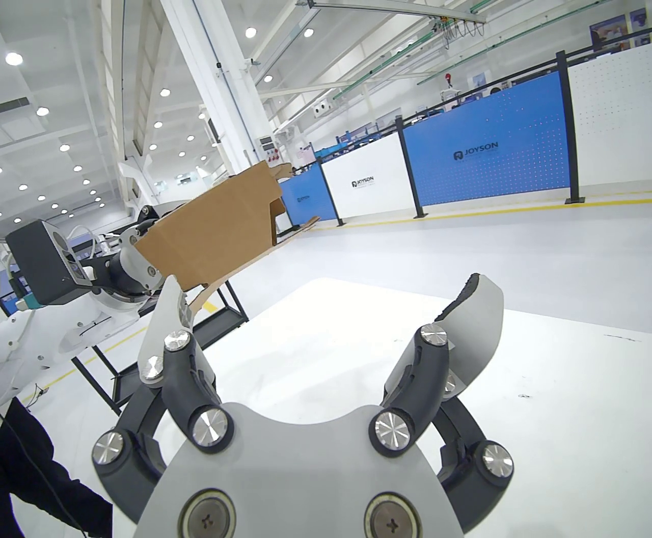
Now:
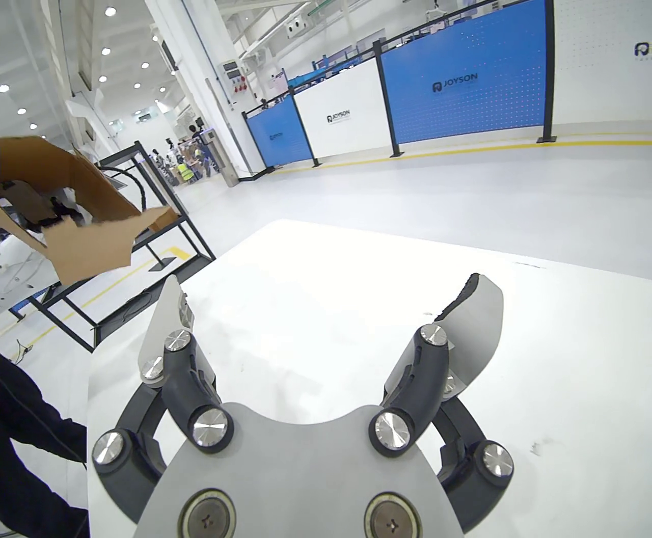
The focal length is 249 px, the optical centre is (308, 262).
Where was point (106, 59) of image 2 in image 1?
[157, 131]
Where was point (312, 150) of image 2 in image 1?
[337, 211]
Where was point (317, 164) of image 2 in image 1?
[341, 223]
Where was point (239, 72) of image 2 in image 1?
[273, 145]
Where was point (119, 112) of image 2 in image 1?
[164, 175]
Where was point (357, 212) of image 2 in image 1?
[384, 270]
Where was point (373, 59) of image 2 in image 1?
[395, 133]
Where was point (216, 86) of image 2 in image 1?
[252, 156]
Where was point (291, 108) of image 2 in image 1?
[318, 175]
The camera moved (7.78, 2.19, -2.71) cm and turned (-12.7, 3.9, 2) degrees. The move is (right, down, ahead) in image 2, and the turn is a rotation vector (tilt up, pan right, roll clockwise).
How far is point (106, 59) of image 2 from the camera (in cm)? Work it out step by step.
Same point in image 1: (157, 131)
Lens distortion: too large to triangulate
Depth by eye ≈ 419.9 cm
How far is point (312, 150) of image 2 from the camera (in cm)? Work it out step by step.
Same point in image 1: (337, 211)
Lens distortion: small
With the camera's turn undone = (337, 211) rotated by (12.7, -3.9, -2) degrees = (318, 149)
Parallax in x = 318 - 312 = 6 px, too small to triangulate
Depth by eye ≈ 347.8 cm
